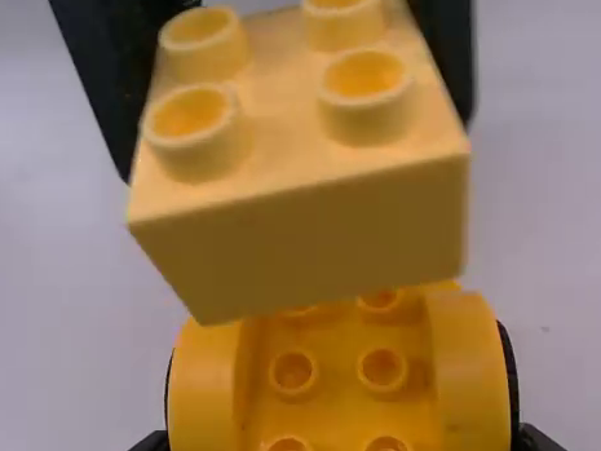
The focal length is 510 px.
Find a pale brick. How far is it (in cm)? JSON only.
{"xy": [313, 231], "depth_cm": 4.9}
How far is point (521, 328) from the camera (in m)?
0.117
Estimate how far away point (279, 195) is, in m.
0.045
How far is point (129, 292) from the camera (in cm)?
13.5
